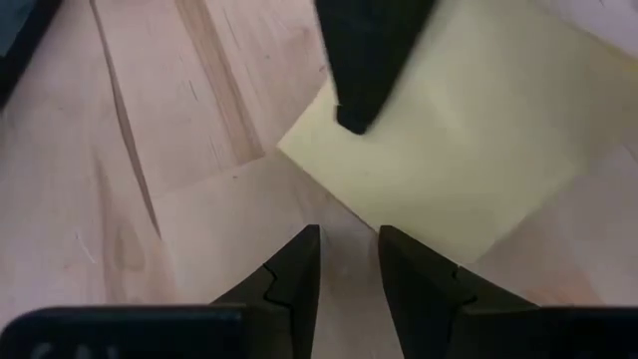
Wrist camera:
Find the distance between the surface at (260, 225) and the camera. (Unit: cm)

11.9 cm.

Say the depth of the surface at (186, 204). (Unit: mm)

120 mm.

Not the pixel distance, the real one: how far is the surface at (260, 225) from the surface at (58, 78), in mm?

105 mm.

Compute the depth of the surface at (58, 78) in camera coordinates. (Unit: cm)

13.1 cm.

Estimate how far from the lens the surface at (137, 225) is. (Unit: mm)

117 mm.

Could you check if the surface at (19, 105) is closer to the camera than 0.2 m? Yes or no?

Yes.

